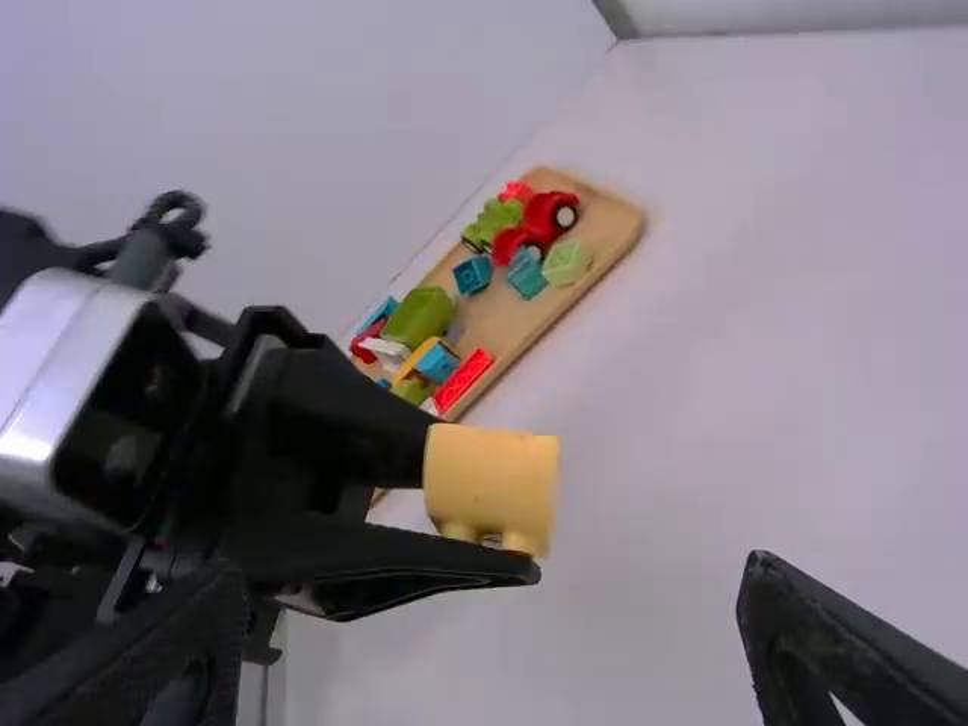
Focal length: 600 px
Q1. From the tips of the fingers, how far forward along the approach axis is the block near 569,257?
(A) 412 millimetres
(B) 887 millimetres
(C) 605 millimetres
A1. A

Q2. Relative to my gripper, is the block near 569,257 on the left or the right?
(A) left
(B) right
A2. B

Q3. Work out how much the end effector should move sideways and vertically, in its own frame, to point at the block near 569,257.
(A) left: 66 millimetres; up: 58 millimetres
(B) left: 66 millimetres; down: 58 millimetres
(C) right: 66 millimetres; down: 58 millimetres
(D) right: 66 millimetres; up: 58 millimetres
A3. C

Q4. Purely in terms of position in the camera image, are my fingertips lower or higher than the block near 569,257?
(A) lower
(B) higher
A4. A

